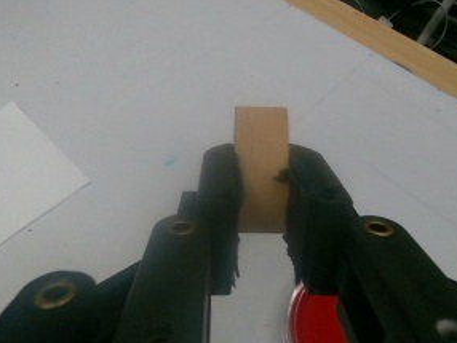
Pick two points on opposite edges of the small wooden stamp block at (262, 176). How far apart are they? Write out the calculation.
Physical size ≈ 3.5 cm
Endpoints: (262, 107), (262, 232)
Size in the image = 232 − 107 = 125 px
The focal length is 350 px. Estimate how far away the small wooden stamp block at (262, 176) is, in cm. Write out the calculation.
Depth = focal length × physical size ÷ size in the image = 350 × 3.5 ÷ 125 = 9.8 cm
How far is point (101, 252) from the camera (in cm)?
22.9
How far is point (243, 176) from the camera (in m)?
0.096
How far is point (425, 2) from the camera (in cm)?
144.8
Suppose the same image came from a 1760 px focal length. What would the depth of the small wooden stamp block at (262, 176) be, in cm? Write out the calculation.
Depth = focal length × physical size ÷ size in the image = 1760 × 3.5 ÷ 125 = 49.3 cm
